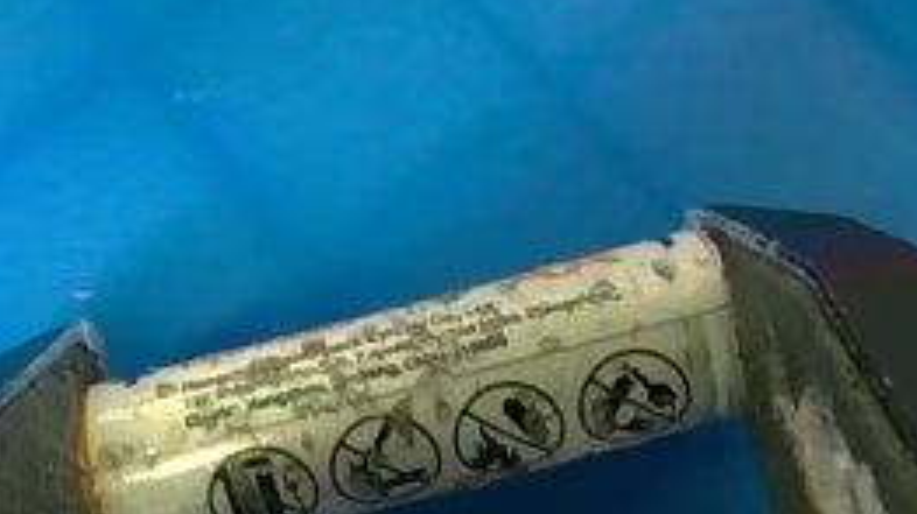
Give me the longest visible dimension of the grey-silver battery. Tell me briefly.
4.6 cm, roughly.
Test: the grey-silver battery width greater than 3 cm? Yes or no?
no
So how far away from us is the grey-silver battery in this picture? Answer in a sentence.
I'd estimate 9.5 cm.
